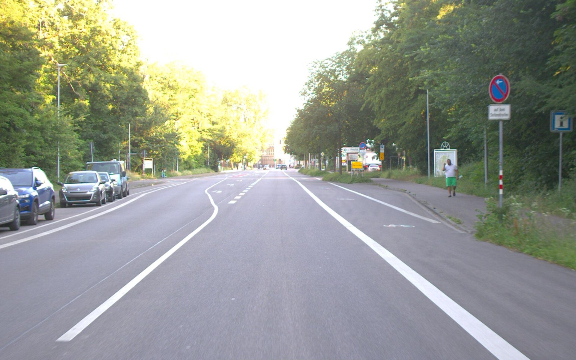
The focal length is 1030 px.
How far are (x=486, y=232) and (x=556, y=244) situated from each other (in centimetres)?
452

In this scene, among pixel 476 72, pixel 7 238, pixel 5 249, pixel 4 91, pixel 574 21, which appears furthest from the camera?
pixel 4 91

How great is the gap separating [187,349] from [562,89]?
81.3 ft

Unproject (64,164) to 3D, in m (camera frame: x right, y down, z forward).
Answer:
(-15.63, -0.82, 72.40)

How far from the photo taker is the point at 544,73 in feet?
113

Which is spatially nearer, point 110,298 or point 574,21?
point 110,298

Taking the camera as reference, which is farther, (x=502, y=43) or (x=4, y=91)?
(x=4, y=91)

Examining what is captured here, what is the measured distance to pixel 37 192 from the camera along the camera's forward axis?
28632 millimetres

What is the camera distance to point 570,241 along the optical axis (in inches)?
650

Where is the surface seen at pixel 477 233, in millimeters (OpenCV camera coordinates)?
(4498, 1326, 24178)

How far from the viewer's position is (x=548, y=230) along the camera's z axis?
17.9m

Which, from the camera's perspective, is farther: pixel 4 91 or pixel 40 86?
pixel 40 86

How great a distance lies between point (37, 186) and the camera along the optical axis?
29063 mm

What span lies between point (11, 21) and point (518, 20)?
75.4 ft

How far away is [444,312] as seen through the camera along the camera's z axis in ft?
36.2

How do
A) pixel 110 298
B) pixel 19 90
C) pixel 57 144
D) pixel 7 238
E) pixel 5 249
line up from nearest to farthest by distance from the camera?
pixel 110 298 < pixel 5 249 < pixel 7 238 < pixel 19 90 < pixel 57 144

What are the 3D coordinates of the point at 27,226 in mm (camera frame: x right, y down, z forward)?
(-6625, 1277, 26302)

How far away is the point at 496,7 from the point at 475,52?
2.65 metres

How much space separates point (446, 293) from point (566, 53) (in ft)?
78.7

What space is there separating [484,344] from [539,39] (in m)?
26.5

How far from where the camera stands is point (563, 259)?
16.4m

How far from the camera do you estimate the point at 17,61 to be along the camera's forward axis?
156ft

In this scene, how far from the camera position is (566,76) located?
32815mm
